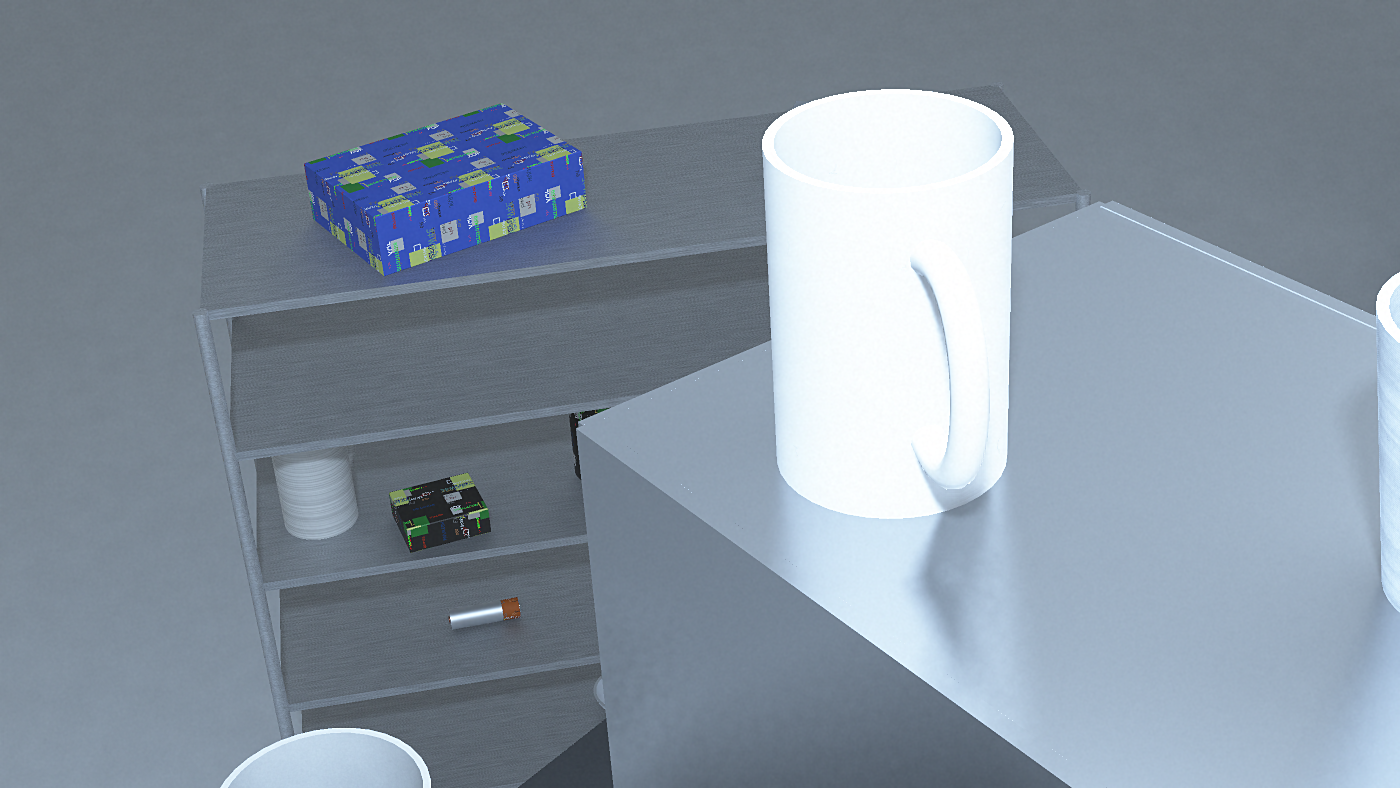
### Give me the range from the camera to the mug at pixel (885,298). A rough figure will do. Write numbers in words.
fifty-five centimetres

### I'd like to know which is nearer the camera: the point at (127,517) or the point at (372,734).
the point at (372,734)

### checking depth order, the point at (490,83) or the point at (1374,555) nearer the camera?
the point at (1374,555)

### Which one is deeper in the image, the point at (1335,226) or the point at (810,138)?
the point at (1335,226)

